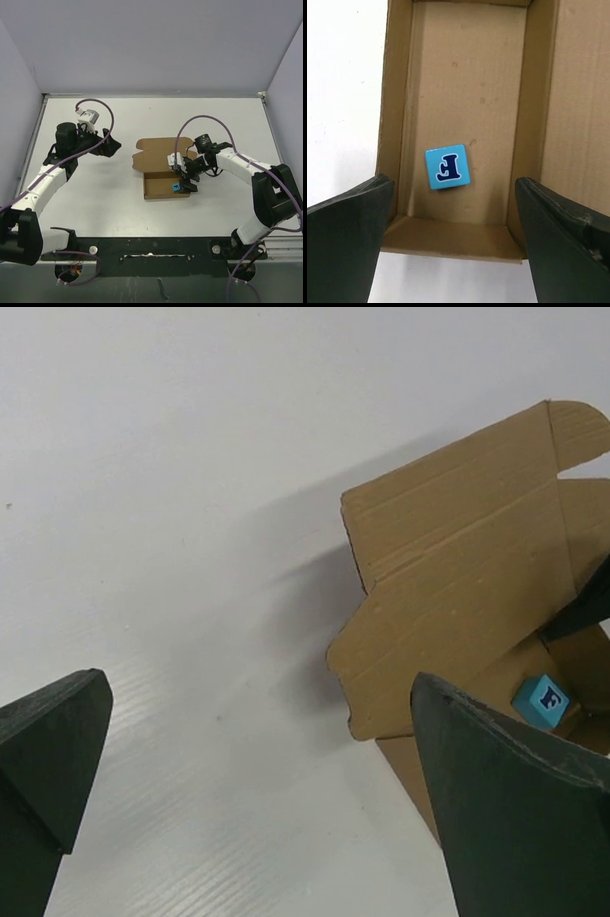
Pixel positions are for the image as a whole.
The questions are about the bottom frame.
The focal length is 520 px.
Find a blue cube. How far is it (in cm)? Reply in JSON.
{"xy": [540, 699], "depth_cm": 37.4}
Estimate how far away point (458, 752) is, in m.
0.112
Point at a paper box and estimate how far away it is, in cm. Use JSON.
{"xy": [467, 565], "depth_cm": 30.7}
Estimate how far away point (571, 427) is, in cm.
33.5
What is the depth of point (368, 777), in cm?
33.5
